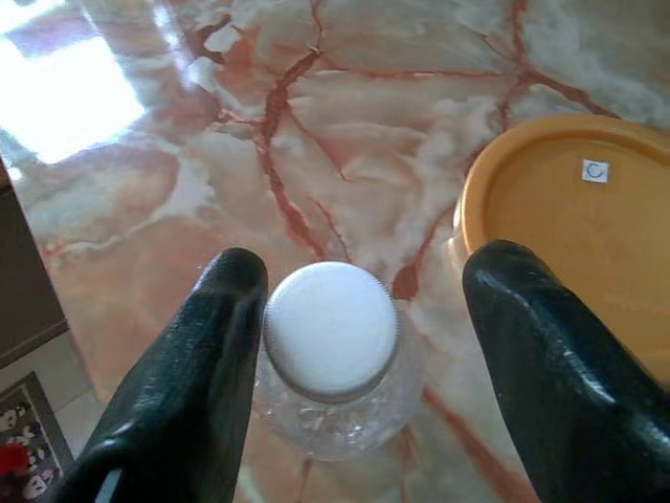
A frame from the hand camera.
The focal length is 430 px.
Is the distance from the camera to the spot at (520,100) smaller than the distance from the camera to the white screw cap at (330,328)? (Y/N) N
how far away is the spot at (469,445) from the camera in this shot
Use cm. about 19.7 centimeters
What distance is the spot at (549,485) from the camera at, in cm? about 6.8 centimeters
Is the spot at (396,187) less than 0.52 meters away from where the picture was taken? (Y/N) Y
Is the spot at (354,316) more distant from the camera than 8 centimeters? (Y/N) Y
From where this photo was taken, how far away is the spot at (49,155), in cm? about 26.7 centimeters
